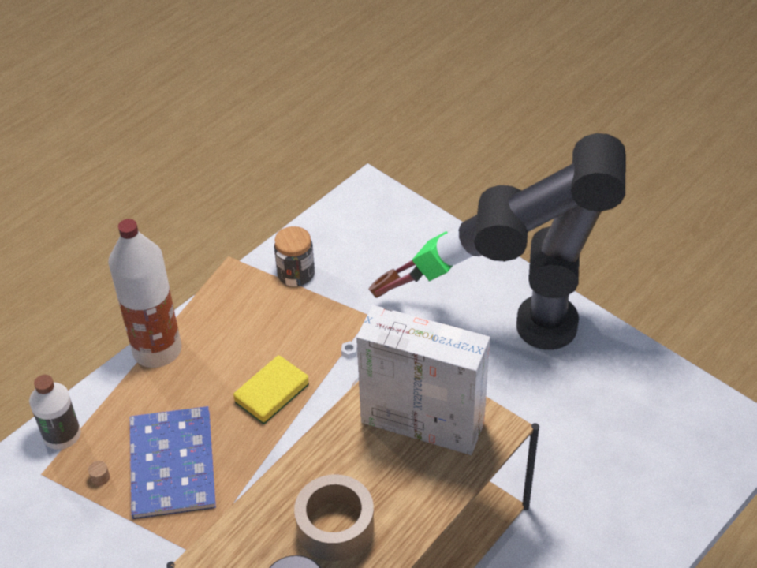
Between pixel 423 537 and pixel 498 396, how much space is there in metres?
0.480

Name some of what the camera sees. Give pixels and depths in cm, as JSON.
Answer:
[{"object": "bottle", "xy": [144, 297], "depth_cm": 210.5}, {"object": "book", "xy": [171, 462], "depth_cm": 209.2}]

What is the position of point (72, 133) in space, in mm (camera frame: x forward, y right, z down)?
(4065, -971, -476)

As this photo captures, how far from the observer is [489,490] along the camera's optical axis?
2.052m

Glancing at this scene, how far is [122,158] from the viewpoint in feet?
13.071

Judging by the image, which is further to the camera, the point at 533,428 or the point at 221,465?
the point at 221,465

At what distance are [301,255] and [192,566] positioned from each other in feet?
2.376

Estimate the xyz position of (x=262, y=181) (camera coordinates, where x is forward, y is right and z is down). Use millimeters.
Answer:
(3900, -351, -311)

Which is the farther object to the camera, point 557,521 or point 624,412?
point 624,412

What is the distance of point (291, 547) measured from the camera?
1749mm

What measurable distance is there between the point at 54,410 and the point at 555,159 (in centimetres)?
223.8

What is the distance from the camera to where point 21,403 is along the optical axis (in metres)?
3.363

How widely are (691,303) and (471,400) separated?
194.6 cm

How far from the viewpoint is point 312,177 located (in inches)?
153.83

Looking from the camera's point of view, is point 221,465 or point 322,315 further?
point 322,315

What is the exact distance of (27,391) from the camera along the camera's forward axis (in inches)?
133.39

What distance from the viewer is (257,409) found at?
2.144 metres

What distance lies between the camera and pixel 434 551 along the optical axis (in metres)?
1.981
